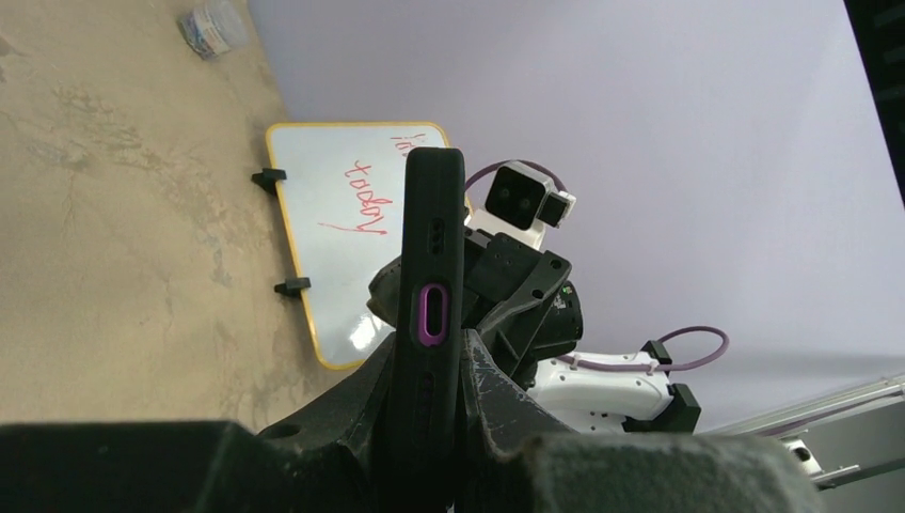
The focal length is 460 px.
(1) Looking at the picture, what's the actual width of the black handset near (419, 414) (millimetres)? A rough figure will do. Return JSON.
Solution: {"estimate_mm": 12}
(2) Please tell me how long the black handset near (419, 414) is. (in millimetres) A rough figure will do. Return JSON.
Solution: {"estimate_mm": 61}
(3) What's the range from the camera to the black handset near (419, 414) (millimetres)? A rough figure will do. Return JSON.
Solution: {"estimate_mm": 83}
